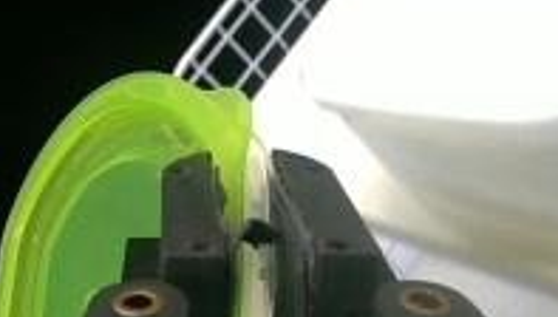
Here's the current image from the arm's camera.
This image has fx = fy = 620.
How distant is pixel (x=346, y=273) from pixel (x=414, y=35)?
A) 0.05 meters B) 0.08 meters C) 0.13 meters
C
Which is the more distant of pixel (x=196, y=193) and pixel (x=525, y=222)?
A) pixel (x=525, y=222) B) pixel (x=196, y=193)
A
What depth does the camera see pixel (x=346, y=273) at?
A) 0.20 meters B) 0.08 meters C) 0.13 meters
B
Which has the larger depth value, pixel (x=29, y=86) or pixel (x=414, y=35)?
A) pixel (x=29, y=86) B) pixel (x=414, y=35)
A
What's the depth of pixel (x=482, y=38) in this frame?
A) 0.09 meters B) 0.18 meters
B
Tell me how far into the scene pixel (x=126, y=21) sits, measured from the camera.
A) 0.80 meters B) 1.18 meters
B
